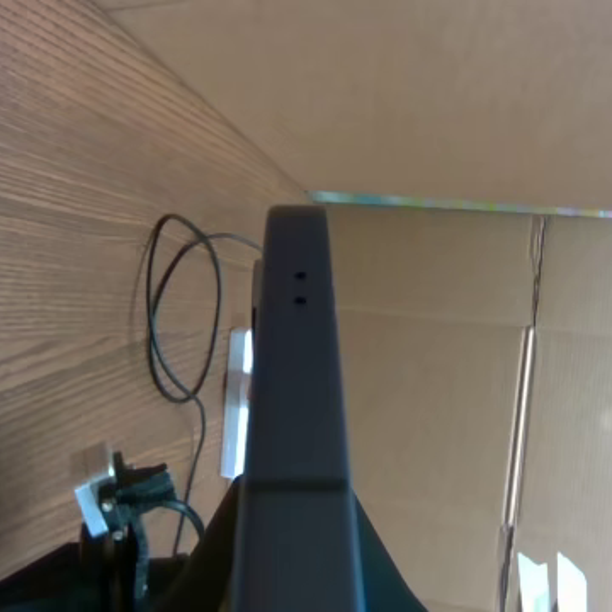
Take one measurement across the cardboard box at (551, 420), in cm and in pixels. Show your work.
Actual size ~ 65.8 cm
Opposite edges: (545, 562), (561, 217)
Apparent size = sqrt((561 - 545)**2 + (562 - 217)**2) = 345 px
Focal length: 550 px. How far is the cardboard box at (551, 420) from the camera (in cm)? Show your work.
Distance = focal length * actual size / apparent size = 550 * 65.8 / 345 = 104.9 cm
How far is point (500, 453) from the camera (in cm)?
106.8
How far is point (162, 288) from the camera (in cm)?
55.7
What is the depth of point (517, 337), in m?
1.064
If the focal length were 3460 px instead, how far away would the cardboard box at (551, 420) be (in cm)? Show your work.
Distance = focal length * actual size / apparent size = 3460 * 65.8 / 345 = 659.9 cm
